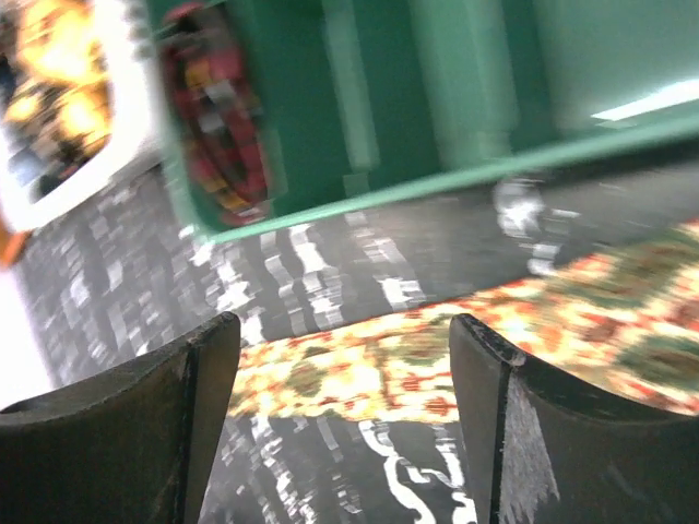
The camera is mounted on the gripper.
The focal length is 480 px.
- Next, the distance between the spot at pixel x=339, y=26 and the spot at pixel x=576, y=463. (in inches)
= 10.0
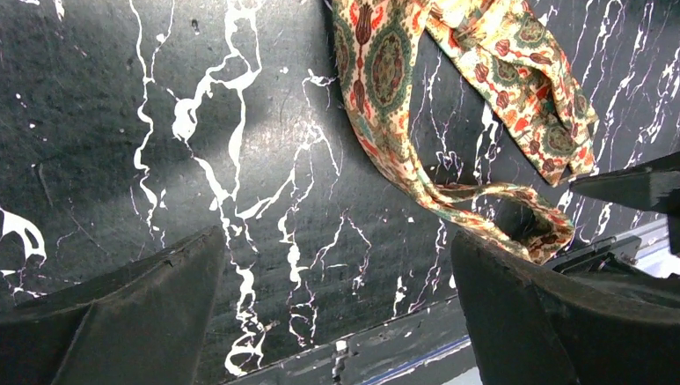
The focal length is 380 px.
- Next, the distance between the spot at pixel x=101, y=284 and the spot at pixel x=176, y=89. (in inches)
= 4.6
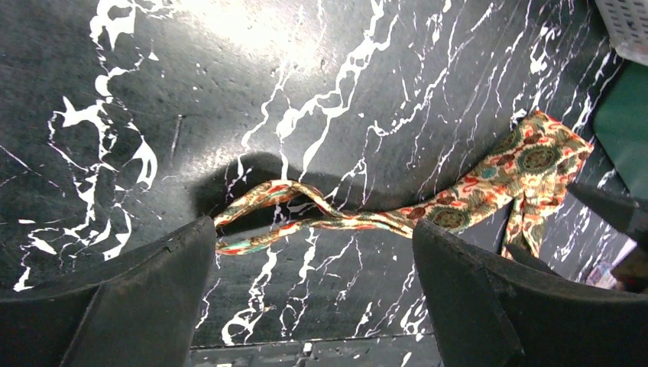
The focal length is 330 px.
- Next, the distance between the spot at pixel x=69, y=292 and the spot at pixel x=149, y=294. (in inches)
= 1.0
